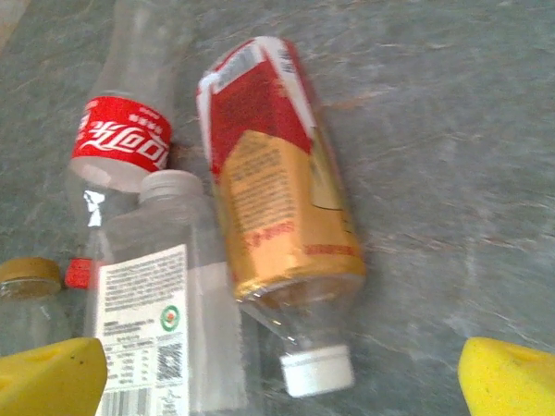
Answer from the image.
Which side, left or right, should the arm veer to deliberately nudge the red label at (x=120, y=128)?
A) right
B) left
-> B) left
On which side should I place a label so it stays clear of the white label at (x=141, y=332), left or right?
A) right
B) left
-> A) right
If the white label at (x=141, y=332) switched sides relative to the gripper, would it end up on the camera's left?
A) no
B) yes
-> A) no
